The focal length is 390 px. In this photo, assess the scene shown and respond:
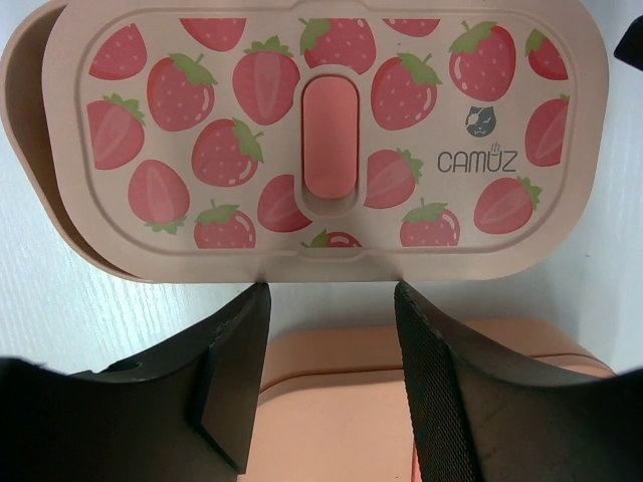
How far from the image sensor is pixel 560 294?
0.704ft

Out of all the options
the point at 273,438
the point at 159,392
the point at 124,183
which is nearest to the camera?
the point at 159,392

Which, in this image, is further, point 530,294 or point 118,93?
point 530,294

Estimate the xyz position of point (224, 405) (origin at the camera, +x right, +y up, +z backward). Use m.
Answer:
(-0.024, -0.038, -0.092)

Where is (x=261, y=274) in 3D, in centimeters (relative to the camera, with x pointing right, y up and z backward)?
(-2.3, -1.2, -14.0)

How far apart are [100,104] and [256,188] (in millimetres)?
55

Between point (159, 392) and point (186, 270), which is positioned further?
point (186, 270)

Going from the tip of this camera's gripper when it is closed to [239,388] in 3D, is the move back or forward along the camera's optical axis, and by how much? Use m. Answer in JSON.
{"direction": "back", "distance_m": 0.044}

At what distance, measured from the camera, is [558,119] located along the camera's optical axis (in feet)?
0.43

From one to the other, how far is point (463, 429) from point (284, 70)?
4.25 inches

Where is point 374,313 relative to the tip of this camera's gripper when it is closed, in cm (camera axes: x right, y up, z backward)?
(2.5, -2.0, -6.1)

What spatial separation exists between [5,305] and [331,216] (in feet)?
0.59

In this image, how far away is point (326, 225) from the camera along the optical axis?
0.448ft

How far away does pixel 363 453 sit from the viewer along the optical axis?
177mm

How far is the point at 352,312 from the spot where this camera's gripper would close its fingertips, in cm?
6.5

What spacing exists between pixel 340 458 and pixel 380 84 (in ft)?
0.52

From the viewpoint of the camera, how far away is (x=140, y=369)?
71 millimetres

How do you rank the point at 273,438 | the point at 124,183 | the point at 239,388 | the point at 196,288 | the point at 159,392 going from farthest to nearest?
the point at 196,288
the point at 273,438
the point at 124,183
the point at 239,388
the point at 159,392

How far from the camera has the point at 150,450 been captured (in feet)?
0.20

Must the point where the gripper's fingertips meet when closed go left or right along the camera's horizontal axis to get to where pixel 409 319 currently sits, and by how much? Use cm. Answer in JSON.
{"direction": "right", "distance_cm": 2.4}

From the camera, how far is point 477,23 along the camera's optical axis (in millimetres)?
121

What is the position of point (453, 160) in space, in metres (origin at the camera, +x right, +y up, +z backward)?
(0.043, 0.028, -0.133)

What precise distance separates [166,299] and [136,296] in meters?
0.01

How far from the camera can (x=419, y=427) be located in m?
0.11

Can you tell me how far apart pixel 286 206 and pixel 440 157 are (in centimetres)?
5.5

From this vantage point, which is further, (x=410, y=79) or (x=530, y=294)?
(x=530, y=294)

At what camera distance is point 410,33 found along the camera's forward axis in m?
0.12
